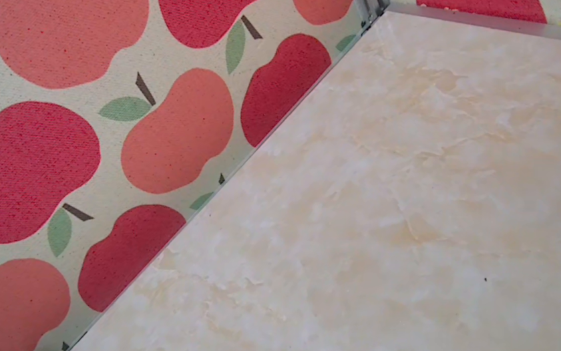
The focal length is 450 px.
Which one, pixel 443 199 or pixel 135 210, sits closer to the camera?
pixel 443 199

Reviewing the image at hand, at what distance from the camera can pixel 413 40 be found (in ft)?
2.04

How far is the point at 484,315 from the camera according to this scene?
37.8 cm

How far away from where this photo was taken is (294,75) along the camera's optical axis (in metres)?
0.72

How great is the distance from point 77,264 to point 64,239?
0.146ft

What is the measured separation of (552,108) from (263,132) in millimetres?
385

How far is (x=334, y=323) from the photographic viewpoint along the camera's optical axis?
1.409 ft

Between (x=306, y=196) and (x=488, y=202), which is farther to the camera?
(x=306, y=196)

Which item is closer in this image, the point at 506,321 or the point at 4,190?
the point at 506,321

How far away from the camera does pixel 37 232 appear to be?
0.55 m

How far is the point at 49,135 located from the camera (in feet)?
1.71

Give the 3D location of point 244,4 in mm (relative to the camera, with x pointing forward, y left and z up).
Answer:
(623, 53, 219)

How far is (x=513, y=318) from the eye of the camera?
1.206ft

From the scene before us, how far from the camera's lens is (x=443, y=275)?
0.41 meters

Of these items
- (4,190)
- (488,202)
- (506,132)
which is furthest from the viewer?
(4,190)

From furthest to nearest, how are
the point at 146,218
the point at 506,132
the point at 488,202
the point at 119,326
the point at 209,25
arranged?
the point at 146,218 → the point at 209,25 → the point at 119,326 → the point at 506,132 → the point at 488,202

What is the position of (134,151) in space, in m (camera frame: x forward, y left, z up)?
(0.594, 0.201, 0.030)

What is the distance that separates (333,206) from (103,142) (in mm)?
303

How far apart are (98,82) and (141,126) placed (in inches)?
3.13

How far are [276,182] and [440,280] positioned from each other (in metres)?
0.24

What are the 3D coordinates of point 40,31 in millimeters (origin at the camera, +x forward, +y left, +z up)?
(480, 269, 150)

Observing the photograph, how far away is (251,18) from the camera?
2.090 feet

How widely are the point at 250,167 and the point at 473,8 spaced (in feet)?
1.16
